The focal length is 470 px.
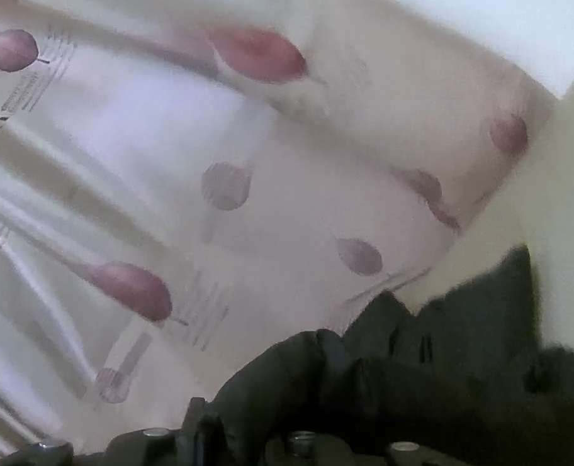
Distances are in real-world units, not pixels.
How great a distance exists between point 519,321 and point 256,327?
425mm

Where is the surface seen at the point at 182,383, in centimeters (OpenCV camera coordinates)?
(-18.0, 25.9, 76.5)

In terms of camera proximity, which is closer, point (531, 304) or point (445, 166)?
point (531, 304)

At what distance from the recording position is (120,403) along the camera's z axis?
2.600ft

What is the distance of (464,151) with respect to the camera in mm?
601

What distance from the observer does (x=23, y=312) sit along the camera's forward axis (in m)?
0.82

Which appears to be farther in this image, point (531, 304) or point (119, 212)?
point (119, 212)

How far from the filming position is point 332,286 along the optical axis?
0.67 meters

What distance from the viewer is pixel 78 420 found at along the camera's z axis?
0.80 m

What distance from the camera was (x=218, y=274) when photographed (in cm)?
68.1

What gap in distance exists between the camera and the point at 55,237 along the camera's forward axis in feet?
2.30

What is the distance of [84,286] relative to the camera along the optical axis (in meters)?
0.76

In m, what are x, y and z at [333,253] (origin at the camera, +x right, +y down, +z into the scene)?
(0.067, 0.028, 0.665)

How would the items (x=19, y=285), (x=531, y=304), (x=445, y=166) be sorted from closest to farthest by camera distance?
(x=531, y=304) → (x=445, y=166) → (x=19, y=285)

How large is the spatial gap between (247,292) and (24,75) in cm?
54.9

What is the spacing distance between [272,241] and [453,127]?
300 millimetres

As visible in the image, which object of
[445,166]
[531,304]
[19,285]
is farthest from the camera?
[19,285]

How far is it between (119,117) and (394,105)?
15.65 inches

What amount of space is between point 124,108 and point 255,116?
0.662 ft

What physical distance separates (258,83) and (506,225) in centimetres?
35.8

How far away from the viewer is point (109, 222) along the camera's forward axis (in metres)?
0.69

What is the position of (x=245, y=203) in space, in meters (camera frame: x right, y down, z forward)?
(-0.058, -0.042, 0.661)
